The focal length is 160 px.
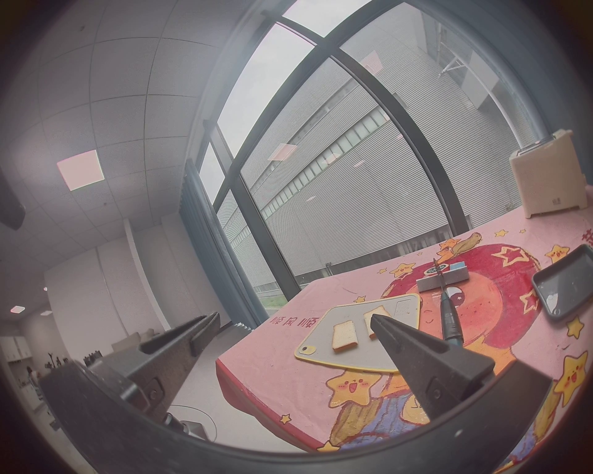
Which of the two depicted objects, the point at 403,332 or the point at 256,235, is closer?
the point at 403,332

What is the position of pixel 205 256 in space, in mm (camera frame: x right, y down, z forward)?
(-1432, 309, 2351)

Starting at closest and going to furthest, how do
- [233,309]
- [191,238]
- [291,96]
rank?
[291,96] < [233,309] < [191,238]

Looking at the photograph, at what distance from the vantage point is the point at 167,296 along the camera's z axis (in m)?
2.431

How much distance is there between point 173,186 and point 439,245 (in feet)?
10.544

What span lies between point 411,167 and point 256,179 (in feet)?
4.166

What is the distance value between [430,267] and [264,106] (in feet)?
5.012

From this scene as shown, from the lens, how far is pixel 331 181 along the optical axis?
3.336ft

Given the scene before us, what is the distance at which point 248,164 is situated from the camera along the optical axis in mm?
1476

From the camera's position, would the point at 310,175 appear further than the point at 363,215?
Yes

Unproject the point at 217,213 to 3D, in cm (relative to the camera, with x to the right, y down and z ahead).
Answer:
(-112.3, -34.5, 215.7)

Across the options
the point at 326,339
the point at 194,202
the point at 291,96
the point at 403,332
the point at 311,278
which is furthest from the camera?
the point at 194,202

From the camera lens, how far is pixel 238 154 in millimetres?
1436

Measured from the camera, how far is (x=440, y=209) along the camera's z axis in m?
0.660

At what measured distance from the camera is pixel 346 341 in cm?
27.4

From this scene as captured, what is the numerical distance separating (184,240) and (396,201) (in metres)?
3.501

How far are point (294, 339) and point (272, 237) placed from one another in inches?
49.54

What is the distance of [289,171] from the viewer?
1198 mm

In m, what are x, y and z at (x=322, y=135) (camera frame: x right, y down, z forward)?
(0.172, -0.660, 0.933)

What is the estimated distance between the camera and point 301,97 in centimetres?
90.4

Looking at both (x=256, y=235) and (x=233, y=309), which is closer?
(x=256, y=235)

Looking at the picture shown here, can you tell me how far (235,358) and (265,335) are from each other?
124mm

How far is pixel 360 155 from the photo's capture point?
0.838 m
